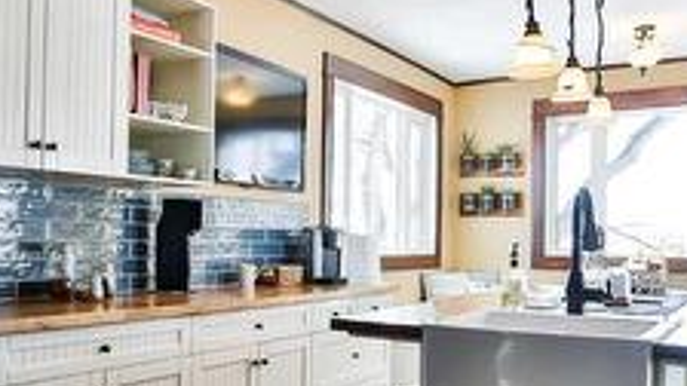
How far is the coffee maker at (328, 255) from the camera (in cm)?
418.4
